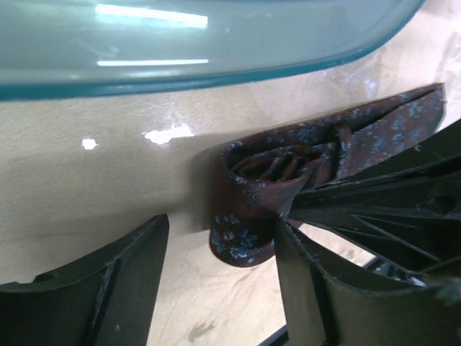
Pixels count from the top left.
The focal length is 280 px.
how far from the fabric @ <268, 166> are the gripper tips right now 0.043 meters
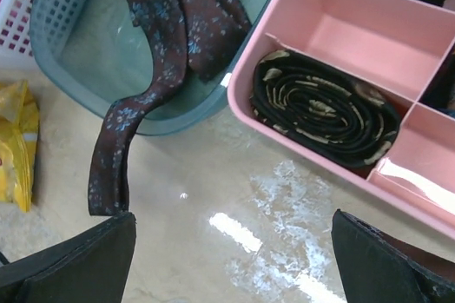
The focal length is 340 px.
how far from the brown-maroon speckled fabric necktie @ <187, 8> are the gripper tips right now 0.249 meters
